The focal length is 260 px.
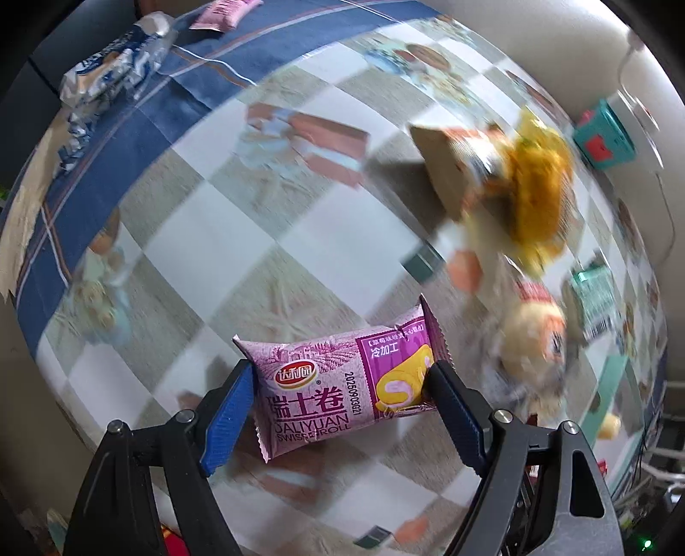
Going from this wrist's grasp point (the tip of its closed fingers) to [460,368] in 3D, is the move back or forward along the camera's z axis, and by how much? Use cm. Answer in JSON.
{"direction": "forward", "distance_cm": 2.3}

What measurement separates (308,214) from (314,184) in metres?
0.021

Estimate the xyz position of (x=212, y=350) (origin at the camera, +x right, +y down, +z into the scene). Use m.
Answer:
(-0.073, 0.032, 0.134)

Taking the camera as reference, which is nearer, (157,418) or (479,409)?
(479,409)

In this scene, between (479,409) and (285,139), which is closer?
(479,409)

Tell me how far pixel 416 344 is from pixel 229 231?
0.119 meters

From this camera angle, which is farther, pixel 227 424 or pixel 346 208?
pixel 346 208

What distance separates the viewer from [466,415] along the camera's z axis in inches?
2.83

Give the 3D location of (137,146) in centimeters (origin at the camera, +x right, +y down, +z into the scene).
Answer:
(-16.0, -11.7, 13.5)

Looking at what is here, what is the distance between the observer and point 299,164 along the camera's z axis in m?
0.151

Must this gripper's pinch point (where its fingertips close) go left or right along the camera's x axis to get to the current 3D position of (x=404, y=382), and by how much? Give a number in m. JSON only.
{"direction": "right", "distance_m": 0.028}

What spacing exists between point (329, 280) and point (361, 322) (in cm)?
3.0

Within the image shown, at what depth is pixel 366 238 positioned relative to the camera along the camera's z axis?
0.501 ft

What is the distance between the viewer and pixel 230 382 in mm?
91

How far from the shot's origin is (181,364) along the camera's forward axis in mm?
130

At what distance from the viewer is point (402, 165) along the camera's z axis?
0.529 ft

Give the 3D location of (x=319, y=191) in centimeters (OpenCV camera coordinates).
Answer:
(-1.3, -6.2, 15.2)

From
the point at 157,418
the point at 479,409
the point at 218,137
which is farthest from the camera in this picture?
the point at 218,137

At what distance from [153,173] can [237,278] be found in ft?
0.351

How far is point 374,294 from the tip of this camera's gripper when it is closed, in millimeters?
44

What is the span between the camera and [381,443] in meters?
0.143

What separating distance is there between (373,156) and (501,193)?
9.8cm

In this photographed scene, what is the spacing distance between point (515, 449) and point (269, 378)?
96 millimetres

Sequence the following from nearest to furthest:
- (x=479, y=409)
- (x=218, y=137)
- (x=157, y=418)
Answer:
1. (x=479, y=409)
2. (x=157, y=418)
3. (x=218, y=137)

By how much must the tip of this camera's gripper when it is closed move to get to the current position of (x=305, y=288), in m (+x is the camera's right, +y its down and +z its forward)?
(-0.019, -0.038, 0.015)

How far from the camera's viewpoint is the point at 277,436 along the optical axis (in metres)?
0.104

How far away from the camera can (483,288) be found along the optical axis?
16.2 centimetres
